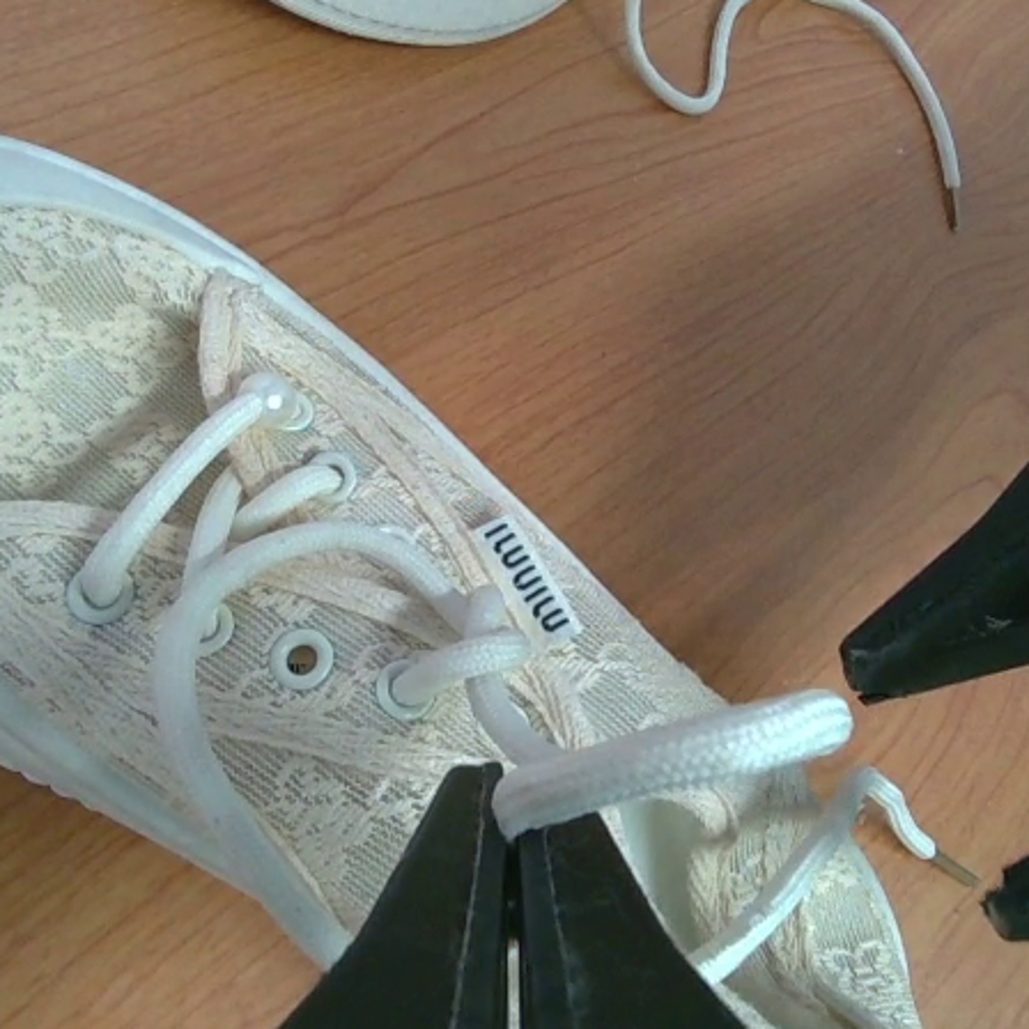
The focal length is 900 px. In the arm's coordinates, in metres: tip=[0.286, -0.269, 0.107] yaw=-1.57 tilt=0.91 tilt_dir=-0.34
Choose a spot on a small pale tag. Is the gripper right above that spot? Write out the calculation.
Small pale tag: at (540, 605)
Spot straight below the gripper: (515, 824)
Offset right in the picture ≈ 0.021 m
Offset up in the picture ≈ 0.037 m
Picture right, in the arm's axes = (cos(yaw), sin(yaw)) = (cos(-1.57), sin(-1.57)) = (0.001, -1.000)
Picture up, in the arm's axes = (-sin(yaw), cos(yaw)) = (1.000, 0.001)
Move = offset right * picture right + offset up * picture up = 0.021 * (0.001, -1.000) + 0.037 * (1.000, 0.001) = (0.037, -0.021) m
New position = tip + move = (0.286, -0.269) + (0.037, -0.021) = (0.323, -0.290) m
Length of the move = sqrt(0.037^2 + (-0.021)^2) = 0.043 m
Lined up (within 0.02 m)? 0.043 >= 0.02, so no
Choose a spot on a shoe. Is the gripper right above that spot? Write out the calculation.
Shoe: at (115, 513)
Spot straight below the gripper: (515, 824)
Offset right in the picture ≈ -0.046 m
Offset up in the picture ≈ 0.045 m
Picture right, in the arm's axes = (cos(yaw), sin(yaw)) = (cos(-1.57), sin(-1.57)) = (0.001, -1.000)
Picture up, in the arm's axes = (-sin(yaw), cos(yaw)) = (1.000, 0.001)
Move = offset right * picture right + offset up * picture up = -0.046 * (0.001, -1.000) + 0.045 * (1.000, 0.001) = (0.045, 0.046) m
New position = tip + move = (0.286, -0.269) + (0.045, 0.046) = (0.331, -0.223) m
Length of the move = sqrt(0.045^2 + 0.046^2) = 0.064 m
Lined up (within 0.02 m)? 0.064 >= 0.02, so no
